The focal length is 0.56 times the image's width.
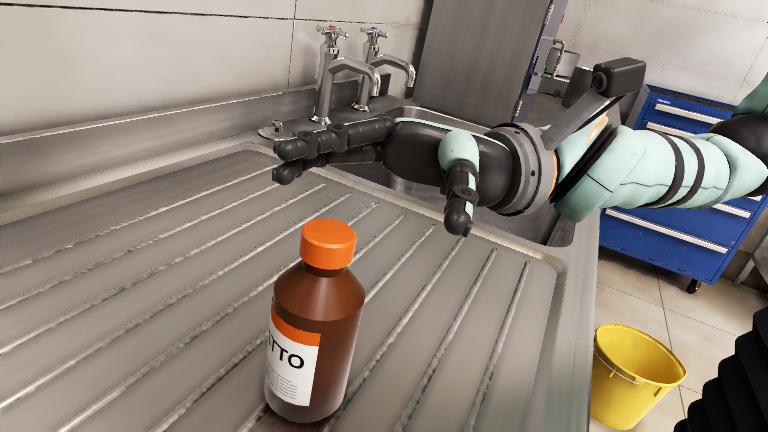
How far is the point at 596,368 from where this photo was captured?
4.904 ft

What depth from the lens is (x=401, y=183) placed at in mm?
1306

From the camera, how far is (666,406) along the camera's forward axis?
5.433 ft

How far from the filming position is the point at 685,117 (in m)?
2.13

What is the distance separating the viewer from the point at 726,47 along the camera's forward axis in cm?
234.9

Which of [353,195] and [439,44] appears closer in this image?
[353,195]

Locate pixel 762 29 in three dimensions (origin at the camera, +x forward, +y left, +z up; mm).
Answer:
(2265, -1940, 956)

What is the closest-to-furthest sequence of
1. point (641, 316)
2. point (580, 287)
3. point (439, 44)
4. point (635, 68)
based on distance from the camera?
point (635, 68) < point (580, 287) < point (439, 44) < point (641, 316)

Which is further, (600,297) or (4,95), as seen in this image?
(600,297)

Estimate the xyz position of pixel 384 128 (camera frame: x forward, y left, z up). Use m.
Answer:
(0.275, 0.000, 0.054)

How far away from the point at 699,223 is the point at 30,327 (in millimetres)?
2687

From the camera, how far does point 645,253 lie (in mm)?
2416

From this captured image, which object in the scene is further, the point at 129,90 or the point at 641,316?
the point at 641,316

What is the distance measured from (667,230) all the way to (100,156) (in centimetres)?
253.4

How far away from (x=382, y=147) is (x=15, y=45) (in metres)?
0.43

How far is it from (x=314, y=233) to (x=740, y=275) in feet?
10.54

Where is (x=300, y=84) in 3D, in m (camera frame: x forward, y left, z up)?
(0.926, 0.175, 0.276)

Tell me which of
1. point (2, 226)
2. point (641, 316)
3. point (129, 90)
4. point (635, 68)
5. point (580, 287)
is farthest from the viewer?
point (641, 316)

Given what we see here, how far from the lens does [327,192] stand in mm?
647

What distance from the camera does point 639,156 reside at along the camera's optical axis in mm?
308

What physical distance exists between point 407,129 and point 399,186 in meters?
1.03

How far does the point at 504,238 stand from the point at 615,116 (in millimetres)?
1692

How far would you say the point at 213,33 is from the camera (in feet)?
2.22
